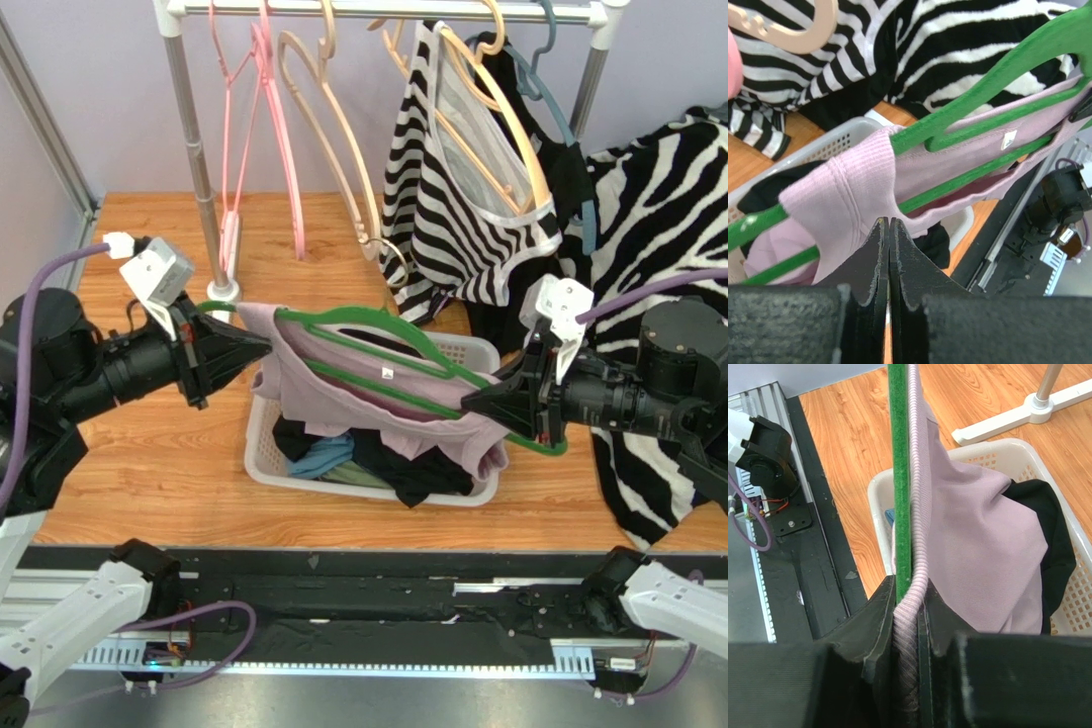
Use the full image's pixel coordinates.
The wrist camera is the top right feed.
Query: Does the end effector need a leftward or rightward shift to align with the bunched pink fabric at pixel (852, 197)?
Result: Left
